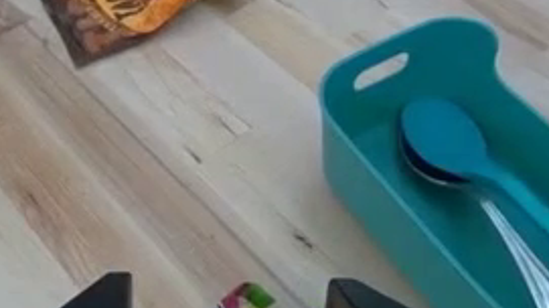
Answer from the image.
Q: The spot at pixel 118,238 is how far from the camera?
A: Approximately 0.329 meters.
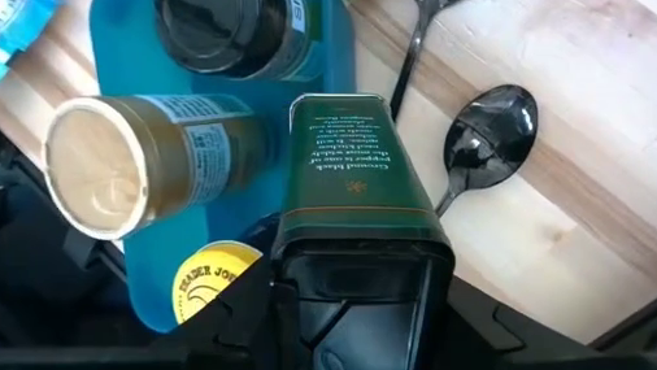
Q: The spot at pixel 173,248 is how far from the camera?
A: Approximately 0.263 meters.
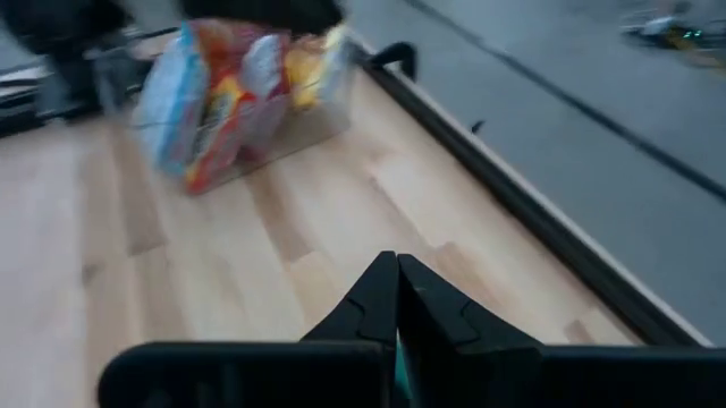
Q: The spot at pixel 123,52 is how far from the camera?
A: Approximately 0.510 meters.
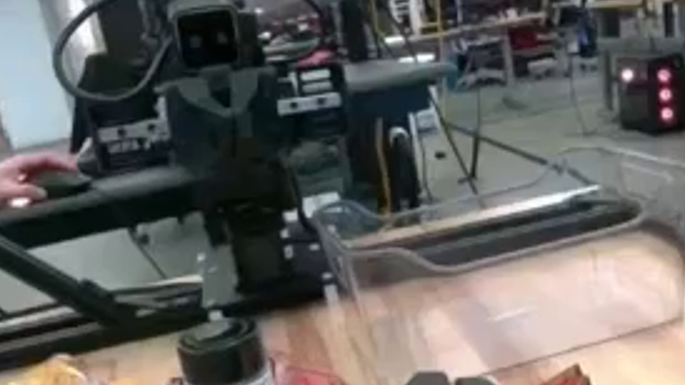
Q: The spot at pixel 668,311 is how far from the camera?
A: Approximately 0.566 meters.
